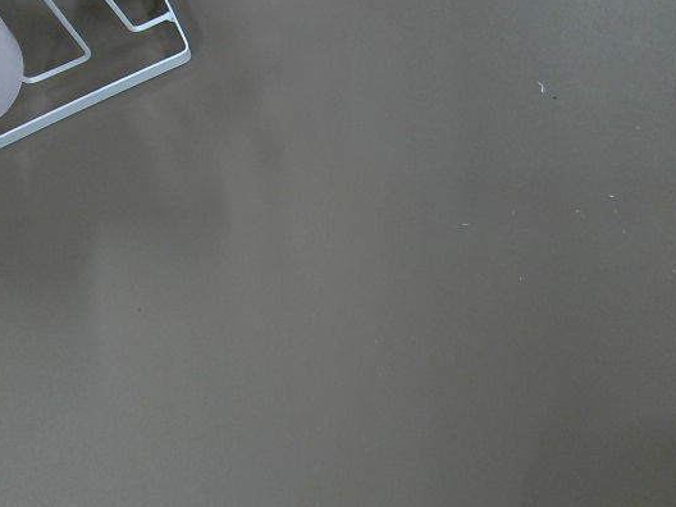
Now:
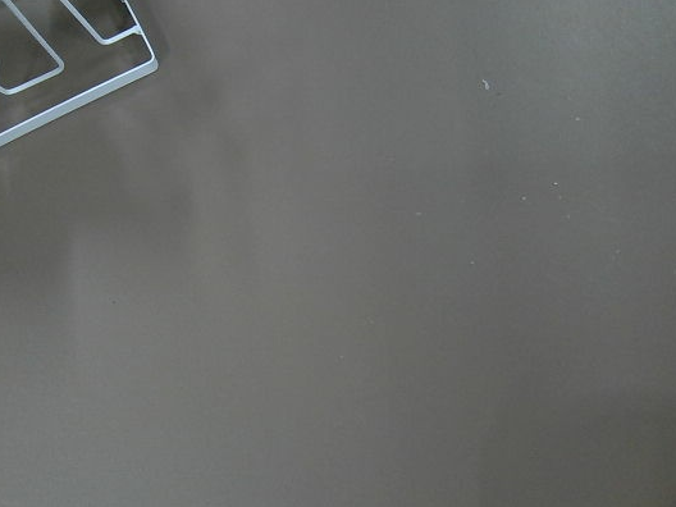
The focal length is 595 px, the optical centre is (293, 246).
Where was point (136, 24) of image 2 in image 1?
[169, 11]
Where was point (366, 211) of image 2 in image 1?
[410, 220]
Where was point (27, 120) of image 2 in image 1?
[50, 112]
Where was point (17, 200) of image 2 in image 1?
[37, 197]
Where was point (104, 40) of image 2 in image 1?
[134, 27]
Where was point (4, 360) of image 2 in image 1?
[22, 368]
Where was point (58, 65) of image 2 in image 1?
[84, 53]
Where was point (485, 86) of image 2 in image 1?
[541, 89]
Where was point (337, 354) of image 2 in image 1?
[374, 371]
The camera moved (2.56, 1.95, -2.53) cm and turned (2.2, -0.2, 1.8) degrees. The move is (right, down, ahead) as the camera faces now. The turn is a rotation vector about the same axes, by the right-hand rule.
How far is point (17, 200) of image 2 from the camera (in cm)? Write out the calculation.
Match in image 1: (37, 197)
Lens distortion: small
Without the rotation = (37, 197) rotated by (-2.2, 0.2, -1.8) degrees = (39, 228)
Parallax in y = 228 - 200 = 28 px
Pixels from centre = 228 - 246 = -18 px
Depth = (focal length * move down - pixels from centre * move ahead) / parallax = (595 * 1.95 - (-18) * (-2.53)) / 28 = (1160.25 - 45.54) / 28 = 1114.71 / 28 = 39.8 cm
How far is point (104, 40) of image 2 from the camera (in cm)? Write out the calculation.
Match in image 1: (134, 27)
Lens distortion: small
Without the rotation = (134, 27) rotated by (-2.2, 0.2, -1.8) degrees = (132, 58)
Parallax in x = 132 - 104 = 28 px
Pixels from centre = 132 - 293 = -161 px
Depth = (focal length * move right - pixels from centre * move ahead) / parallax = (595 * 2.56 - (-161) * (-2.53)) / 28 = (1523.2 - 407.33) / 28 = 1115.87 / 28 = 39.9 cm
